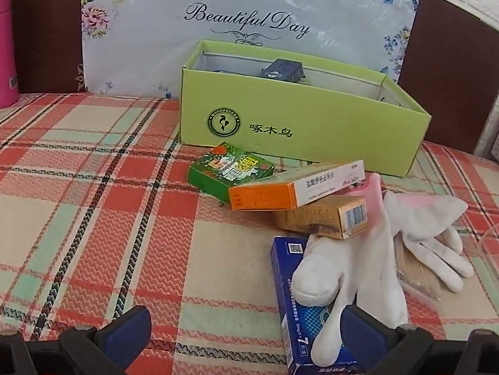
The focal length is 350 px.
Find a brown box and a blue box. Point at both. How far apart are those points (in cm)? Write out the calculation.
Brown box: at (333, 215), depth ~ 23.3 cm
Blue box: at (302, 322), depth ~ 20.6 cm
Gap across the image ~ 7.1 cm
Depth gap = 23.3 - 20.6 = 2.7 cm
Total distance = sqrt(gap across the image**2 + depth gap**2) = sqrt(7.1**2 + 2.7**2) = 7.6 cm
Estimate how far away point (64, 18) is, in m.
0.40
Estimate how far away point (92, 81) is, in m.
0.47
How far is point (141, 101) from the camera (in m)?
0.46
